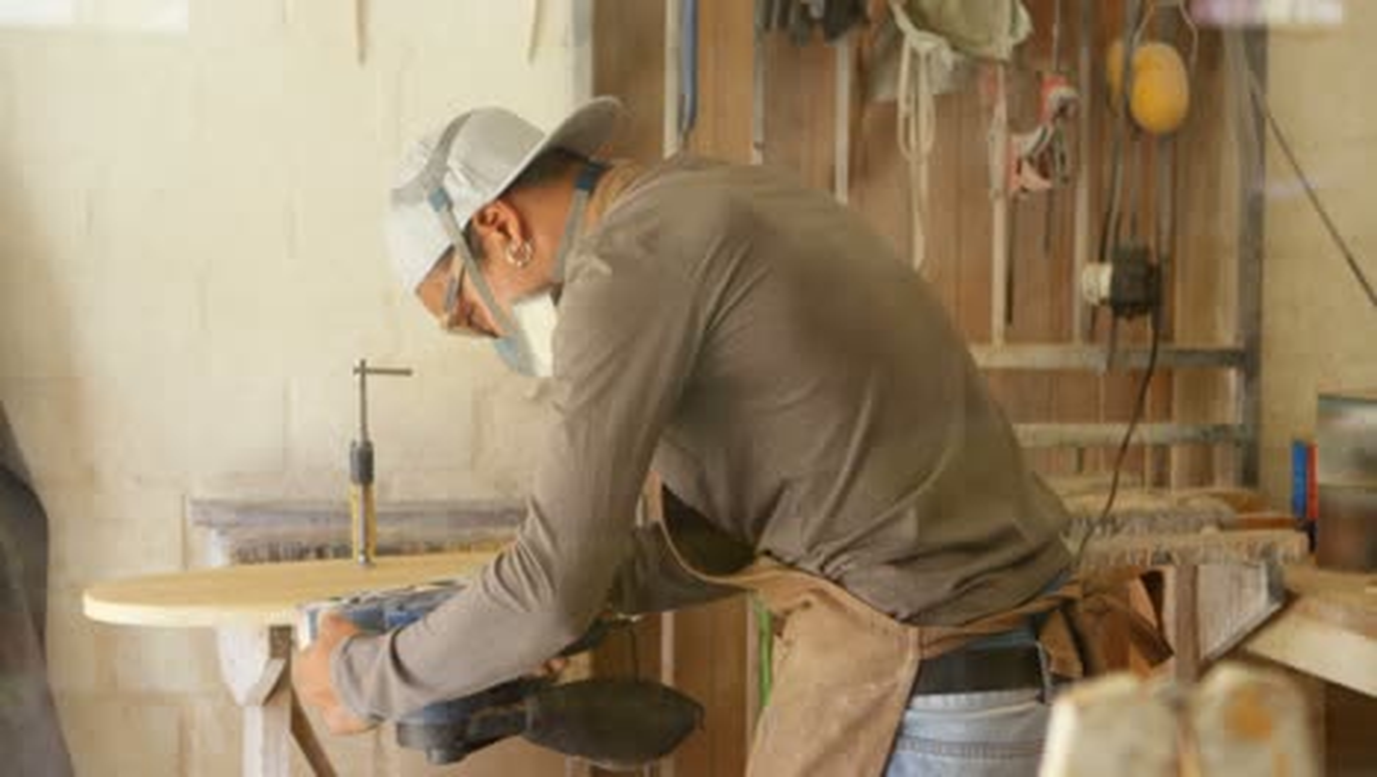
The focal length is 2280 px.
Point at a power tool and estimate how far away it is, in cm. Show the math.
Position in the image: (528, 699)
Edges: (298, 628), (678, 743)
Size in the image = sqrt((678 - 298)^2 + (743 - 628)^2) = 397 px
Physical size: about 44.3 cm
Distance from the camera = focal length * physical size / size in the image = 2280 * 44.3 / 397 = 254.4 cm
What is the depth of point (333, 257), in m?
3.496
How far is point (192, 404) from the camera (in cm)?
347.4
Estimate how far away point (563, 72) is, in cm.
353.6
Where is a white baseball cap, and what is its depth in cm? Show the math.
Position in the image: (475, 175)
Edges: (389, 231), (613, 98)
Size in the image = sqrt((613 - 389)^2 + (231 - 98)^2) = 261 px
Physical size: about 28.7 cm
Distance from the camera = focal length * physical size / size in the image = 2280 * 28.7 / 261 = 250.7 cm
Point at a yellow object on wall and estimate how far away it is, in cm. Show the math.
Position in the image: (1151, 86)
Edges: (1116, 39), (1178, 128)
Size in the image = sqrt((1178 - 1116)^2 + (128 - 39)^2) = 108 px
Physical size: about 16.8 cm
Distance from the camera = focal length * physical size / size in the image = 2280 * 16.8 / 108 = 354.7 cm
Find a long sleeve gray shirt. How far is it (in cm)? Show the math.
Position in the image: (739, 434)
Edges: (333, 663), (963, 345)
Size in the image = sqrt((963 - 333)^2 + (663 - 345)^2) = 706 px
Physical size: about 69.9 cm
Distance from the camera = focal length * physical size / size in the image = 2280 * 69.9 / 706 = 225.7 cm
